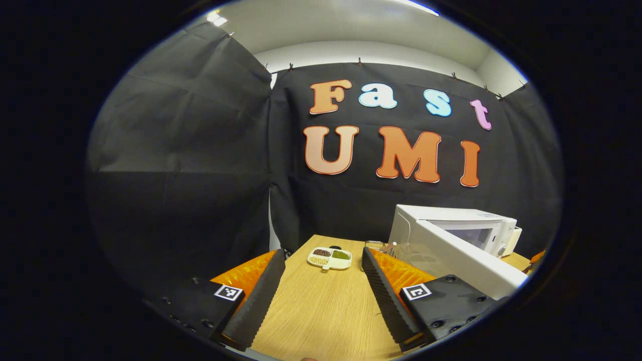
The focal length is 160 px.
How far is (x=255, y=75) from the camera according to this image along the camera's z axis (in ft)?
2.520

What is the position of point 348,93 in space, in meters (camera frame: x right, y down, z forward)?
(0.173, -0.625, 0.829)

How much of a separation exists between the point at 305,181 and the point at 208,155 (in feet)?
1.809

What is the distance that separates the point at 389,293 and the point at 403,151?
829mm

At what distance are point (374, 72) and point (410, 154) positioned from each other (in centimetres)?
68.3

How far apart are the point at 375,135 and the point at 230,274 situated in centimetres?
87.2

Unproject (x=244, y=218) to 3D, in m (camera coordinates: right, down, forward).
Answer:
(-0.407, 0.215, 0.773)

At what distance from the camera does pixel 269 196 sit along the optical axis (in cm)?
97.6

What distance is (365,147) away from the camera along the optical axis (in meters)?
0.808

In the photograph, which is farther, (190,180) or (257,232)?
(257,232)

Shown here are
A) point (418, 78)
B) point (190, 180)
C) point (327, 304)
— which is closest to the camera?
point (327, 304)

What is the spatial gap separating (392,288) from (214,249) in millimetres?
776

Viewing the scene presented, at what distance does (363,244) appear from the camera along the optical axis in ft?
2.326

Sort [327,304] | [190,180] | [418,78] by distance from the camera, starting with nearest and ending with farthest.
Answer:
[327,304]
[190,180]
[418,78]

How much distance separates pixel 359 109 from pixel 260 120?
1.962ft

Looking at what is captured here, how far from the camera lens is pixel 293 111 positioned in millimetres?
943

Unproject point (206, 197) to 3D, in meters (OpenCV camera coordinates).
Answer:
(-0.459, 0.063, 0.526)

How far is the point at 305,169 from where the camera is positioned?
3.029 feet

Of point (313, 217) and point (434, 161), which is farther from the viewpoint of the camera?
point (313, 217)

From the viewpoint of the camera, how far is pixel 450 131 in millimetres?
650

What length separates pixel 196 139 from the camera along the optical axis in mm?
466

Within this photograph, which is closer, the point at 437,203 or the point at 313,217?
the point at 437,203

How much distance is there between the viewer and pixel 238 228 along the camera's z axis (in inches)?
28.83
